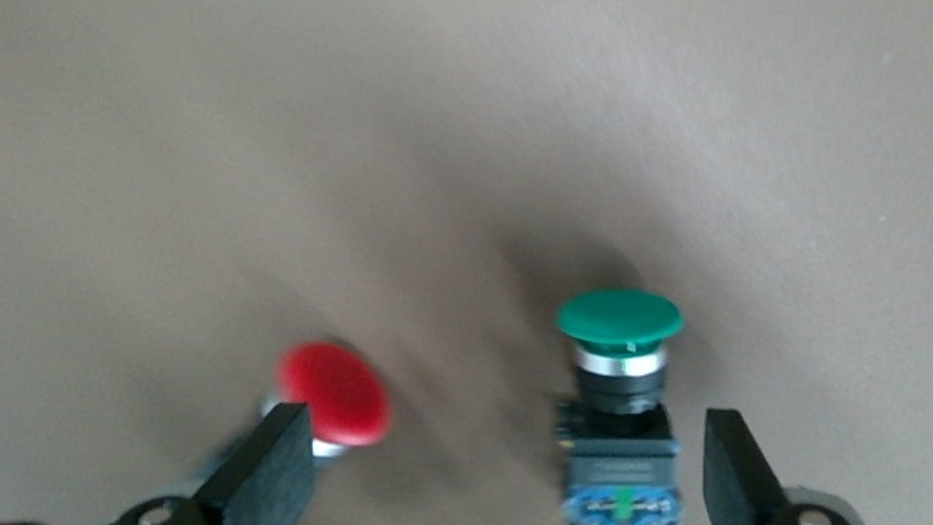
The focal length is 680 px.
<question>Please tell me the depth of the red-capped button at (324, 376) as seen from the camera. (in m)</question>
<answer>Around 0.210 m.</answer>
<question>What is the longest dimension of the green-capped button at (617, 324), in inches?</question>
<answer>It's about 1.4 in long.</answer>
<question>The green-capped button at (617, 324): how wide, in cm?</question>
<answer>2.0 cm or so.</answer>
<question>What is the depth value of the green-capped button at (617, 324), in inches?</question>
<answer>7.7 in or so.</answer>
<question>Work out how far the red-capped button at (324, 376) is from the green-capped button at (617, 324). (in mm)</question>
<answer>roughly 94 mm</answer>
